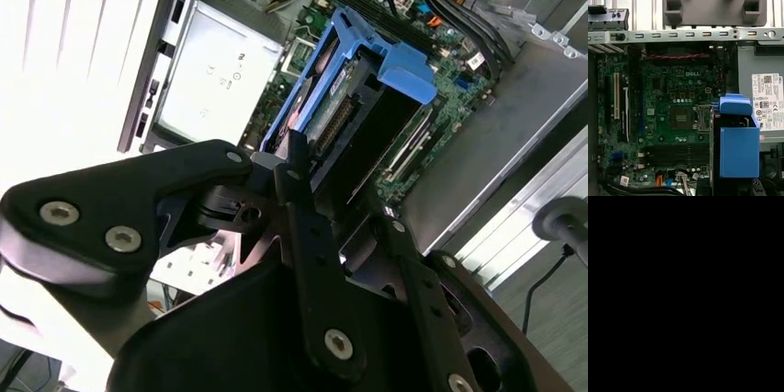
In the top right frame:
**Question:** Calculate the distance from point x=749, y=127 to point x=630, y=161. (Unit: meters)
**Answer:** 0.405 m.

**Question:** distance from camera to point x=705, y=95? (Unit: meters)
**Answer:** 0.479 m.

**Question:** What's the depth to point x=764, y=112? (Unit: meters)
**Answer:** 0.333 m.

